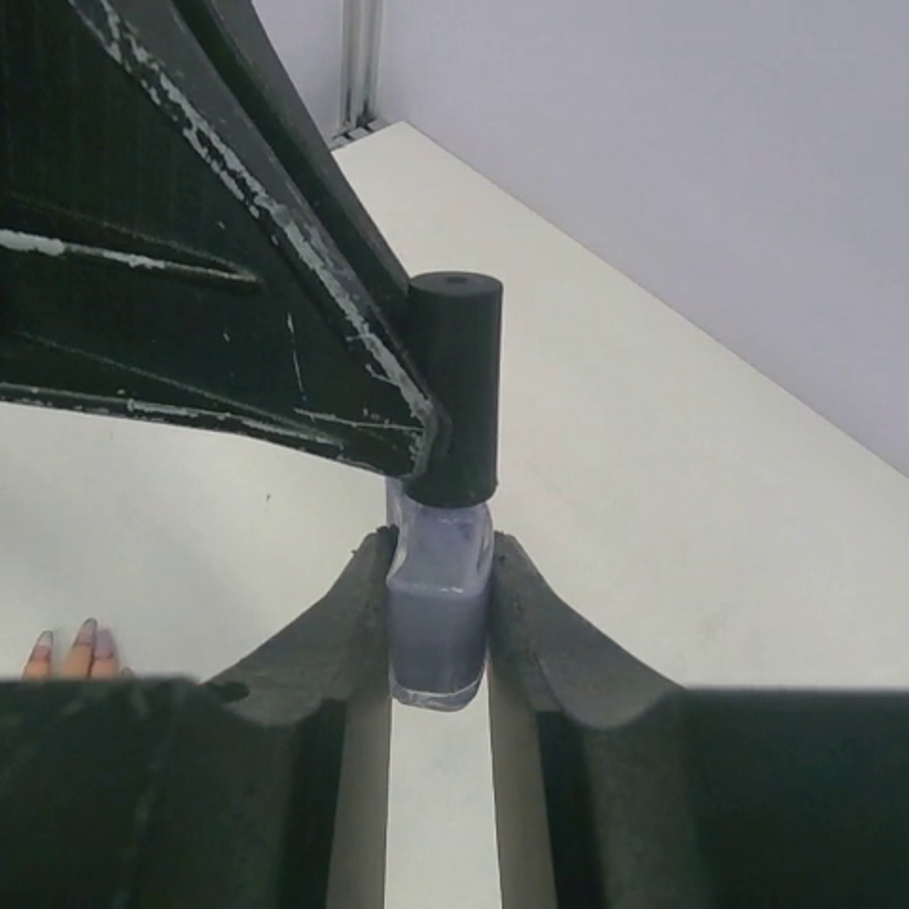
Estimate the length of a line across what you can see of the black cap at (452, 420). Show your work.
Actual size ≈ 3.7 cm
Edges: (452, 273), (452, 506)
Size in the image = 506 - 273 = 233 px
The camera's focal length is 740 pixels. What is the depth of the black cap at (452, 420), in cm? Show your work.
Distance from the camera = focal length · actual size / size in the image = 740 · 3.7 / 233 = 11.8 cm
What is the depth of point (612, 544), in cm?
57.4
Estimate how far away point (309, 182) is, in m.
0.096
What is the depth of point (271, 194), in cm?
9.4
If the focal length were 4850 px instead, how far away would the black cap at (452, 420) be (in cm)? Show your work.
Distance from the camera = focal length · actual size / size in the image = 4850 · 3.7 / 233 = 77.0 cm
